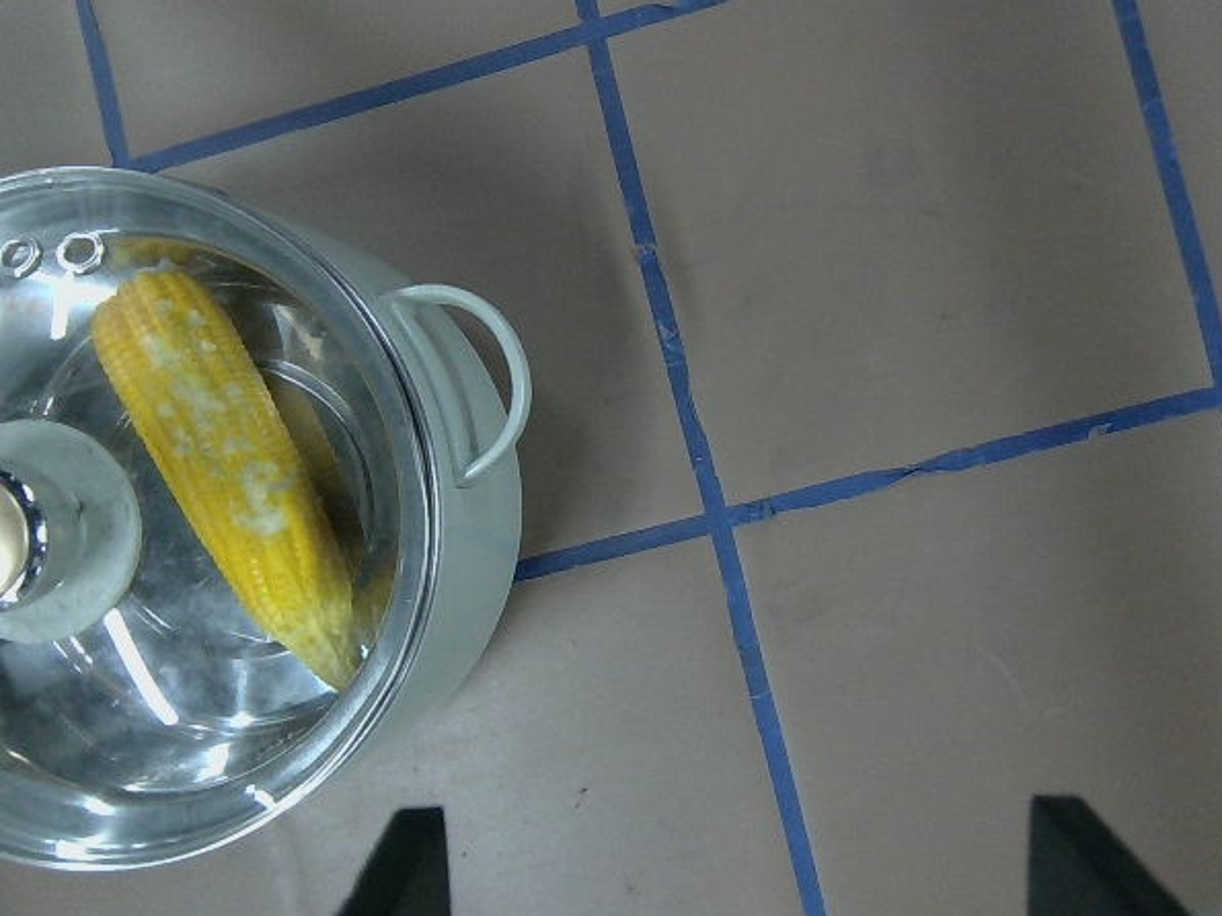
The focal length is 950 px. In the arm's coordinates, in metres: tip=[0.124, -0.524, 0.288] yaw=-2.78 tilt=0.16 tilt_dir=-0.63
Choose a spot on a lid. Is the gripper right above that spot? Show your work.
Lid: at (161, 721)
Spot straight below the gripper: (747, 626)
Error right in the picture ~ -0.246 m
Error up in the picture ~ -0.030 m
Picture right, in the arm's axes = (cos(yaw), sin(yaw)) = (cos(-2.78), sin(-2.78)) = (-0.935, -0.354)
Picture up, in the arm's axes = (-sin(yaw), cos(yaw)) = (0.354, -0.935)
Move = error right * picture right + error up * picture up = -0.246 * (-0.935, -0.354) + (-0.030) * (0.354, -0.935) = (0.219, 0.115) m
New position = tip + move = (0.124, -0.524) + (0.219, 0.115) = (0.343, -0.409) m
Distance to move = sqrt(0.219**2 + 0.115**2) = 0.247 m
Lined up (within 0.02 m)? 0.247 >= 0.02, so no
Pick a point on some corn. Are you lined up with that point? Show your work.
Corn: at (179, 368)
Spot straight below the gripper: (747, 626)
Error right in the picture ~ -0.218 m
Error up in the picture ~ 0.114 m
Picture right, in the arm's axes = (cos(yaw), sin(yaw)) = (cos(-2.78), sin(-2.78)) = (-0.935, -0.354)
Picture up, in the arm's axes = (-sin(yaw), cos(yaw)) = (0.354, -0.935)
Move = error right * picture right + error up * picture up = -0.218 * (-0.935, -0.354) + 0.114 * (0.354, -0.935) = (0.244, -0.029) m
New position = tip + move = (0.124, -0.524) + (0.244, -0.029) = (0.368, -0.553) m
Distance to move = sqrt(0.244**2 + (-0.029)**2) = 0.246 m
Lined up (within 0.02 m)? 0.246 >= 0.02, so no
